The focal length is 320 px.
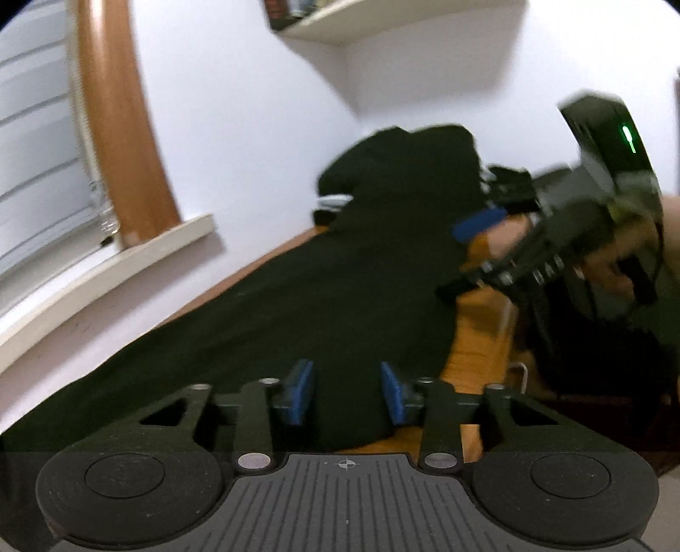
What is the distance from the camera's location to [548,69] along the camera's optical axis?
494 millimetres

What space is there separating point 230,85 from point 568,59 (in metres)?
0.737

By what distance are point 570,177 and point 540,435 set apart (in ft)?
0.732

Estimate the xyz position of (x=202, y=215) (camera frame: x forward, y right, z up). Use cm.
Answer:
(43.6, -22.0, 10.8)

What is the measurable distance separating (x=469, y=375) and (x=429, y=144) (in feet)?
1.613

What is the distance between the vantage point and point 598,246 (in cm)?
14.5

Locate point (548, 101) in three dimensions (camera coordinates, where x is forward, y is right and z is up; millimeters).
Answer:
(538, 464, 434)

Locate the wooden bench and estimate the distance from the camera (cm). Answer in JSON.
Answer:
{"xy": [480, 339], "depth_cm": 22.6}

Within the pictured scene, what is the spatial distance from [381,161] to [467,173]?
0.554 ft

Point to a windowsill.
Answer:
(106, 263)

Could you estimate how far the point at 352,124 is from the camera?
2.562 ft

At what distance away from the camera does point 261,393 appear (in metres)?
0.088

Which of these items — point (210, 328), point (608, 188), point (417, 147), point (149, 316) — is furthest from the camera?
point (417, 147)

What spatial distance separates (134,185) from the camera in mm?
352

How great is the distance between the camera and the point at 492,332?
23.1cm

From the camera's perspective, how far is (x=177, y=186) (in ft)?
1.369

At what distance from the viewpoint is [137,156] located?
1.134 ft

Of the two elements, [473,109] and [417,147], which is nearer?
[417,147]

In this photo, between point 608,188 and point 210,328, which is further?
point 210,328
